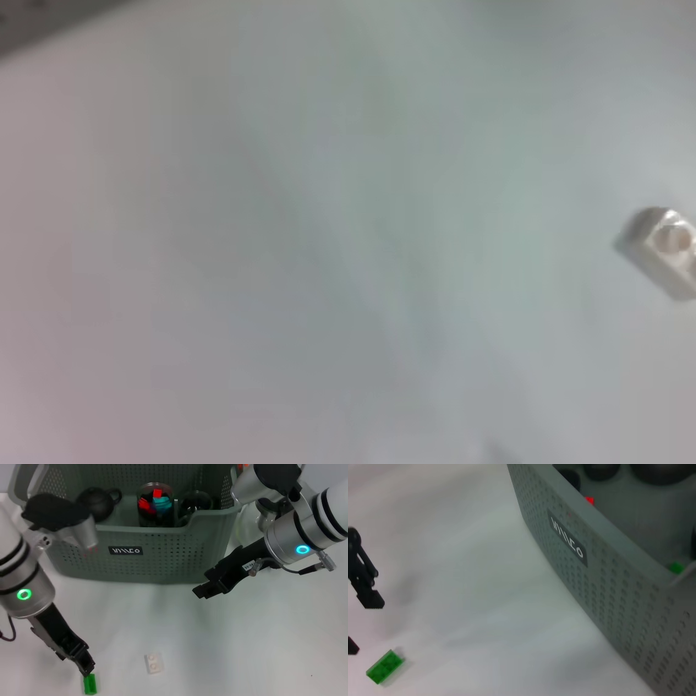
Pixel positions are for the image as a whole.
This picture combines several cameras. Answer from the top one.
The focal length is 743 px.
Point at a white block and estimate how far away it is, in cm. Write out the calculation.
Location: (679, 254)
Edges: (651, 278), (695, 228)
Span in the image = sqrt((695 - 651)^2 + (278 - 228)^2) = 67 px
Real span: about 2.4 cm
Distance = focal length * real span / span in the image = 743 * 2.4 / 67 = 26.6 cm
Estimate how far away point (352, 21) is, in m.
0.235
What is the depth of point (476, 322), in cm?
24.1
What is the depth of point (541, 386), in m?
0.245
